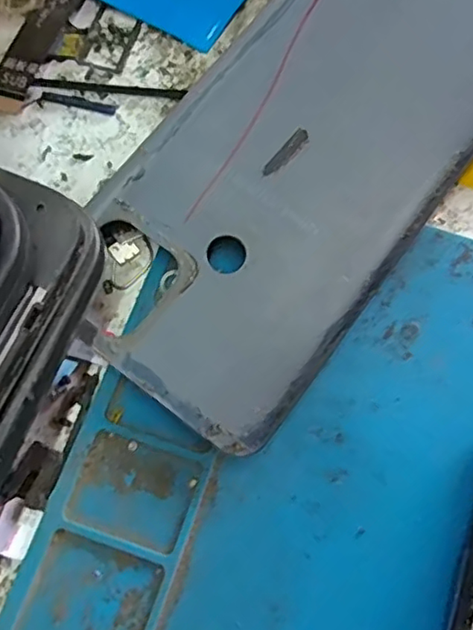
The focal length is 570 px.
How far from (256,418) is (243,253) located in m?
0.042

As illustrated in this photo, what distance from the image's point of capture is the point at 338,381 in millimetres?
144

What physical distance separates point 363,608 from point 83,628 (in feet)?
0.205

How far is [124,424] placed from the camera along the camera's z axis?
143mm

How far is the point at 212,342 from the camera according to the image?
0.142m

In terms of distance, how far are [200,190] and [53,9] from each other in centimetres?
8.4

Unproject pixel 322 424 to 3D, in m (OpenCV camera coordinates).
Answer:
(0.022, 0.027, 0.141)

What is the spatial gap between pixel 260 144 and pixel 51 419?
0.089 meters

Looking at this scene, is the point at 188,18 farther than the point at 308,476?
Yes

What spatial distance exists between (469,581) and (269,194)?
0.338 ft

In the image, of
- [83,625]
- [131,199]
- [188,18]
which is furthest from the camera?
[188,18]

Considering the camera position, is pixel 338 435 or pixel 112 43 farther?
pixel 112 43

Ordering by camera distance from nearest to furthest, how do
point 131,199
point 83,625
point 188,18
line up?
point 83,625
point 131,199
point 188,18

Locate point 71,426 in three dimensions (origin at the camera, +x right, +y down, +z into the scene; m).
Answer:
(-0.040, 0.027, 0.145)

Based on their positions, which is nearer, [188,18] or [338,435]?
[338,435]

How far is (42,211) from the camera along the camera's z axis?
4.54 inches

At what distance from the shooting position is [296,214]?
0.148 meters

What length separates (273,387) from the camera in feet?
0.452

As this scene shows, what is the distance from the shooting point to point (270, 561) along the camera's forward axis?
133 millimetres

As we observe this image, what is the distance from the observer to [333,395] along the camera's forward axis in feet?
0.469

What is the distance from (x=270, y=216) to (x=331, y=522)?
77 mm

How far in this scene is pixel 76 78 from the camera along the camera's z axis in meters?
0.175

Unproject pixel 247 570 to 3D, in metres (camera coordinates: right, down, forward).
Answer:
(0.003, 0.058, 0.132)
